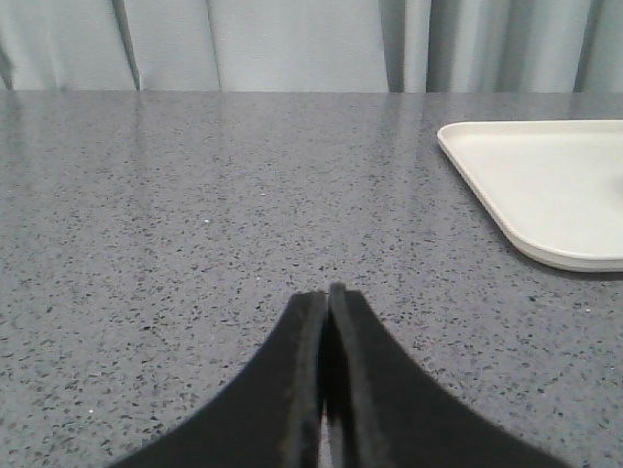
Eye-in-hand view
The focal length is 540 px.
The real-world distance between the spot at (493,453) and the spot at (564,348) is approximately 18.2 cm.
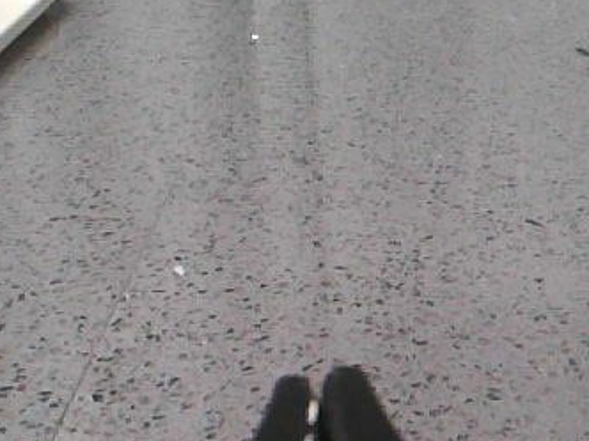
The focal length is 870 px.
The real-world distance between the spot at (20,15) and the spot at (570,324) is approximately 27.9 cm.
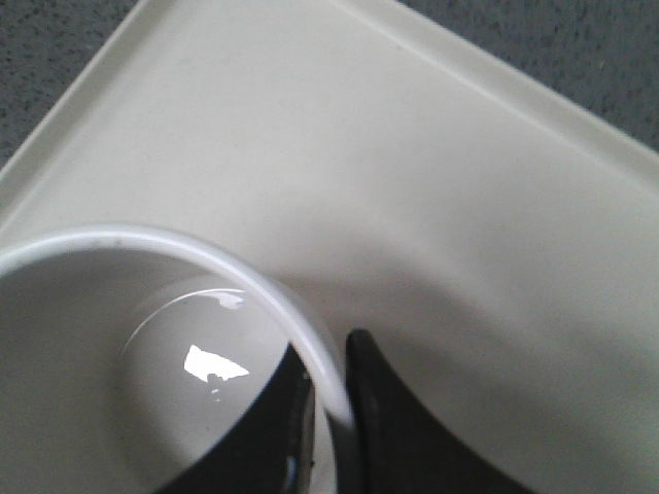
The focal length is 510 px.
The real-world distance between the spot at (485,356) and the spot at (473,102) is approximately 10.2 cm.
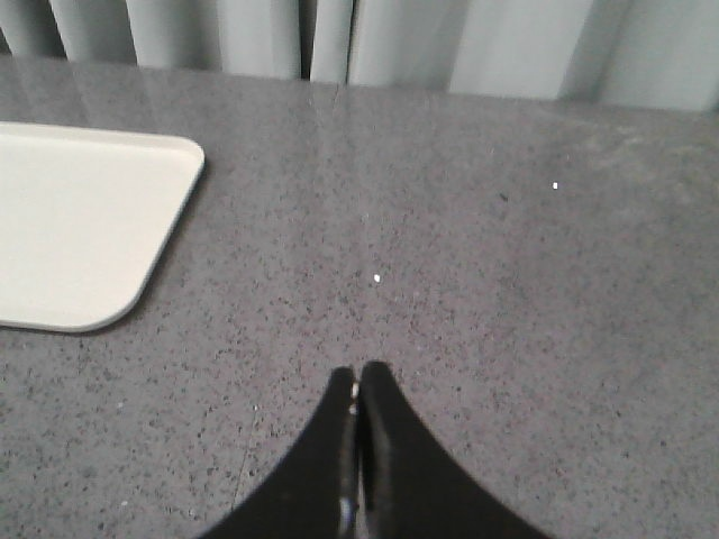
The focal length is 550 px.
The real-world distance between the spot at (111,52) and the spot at (47,435) is approximately 48.1 cm.
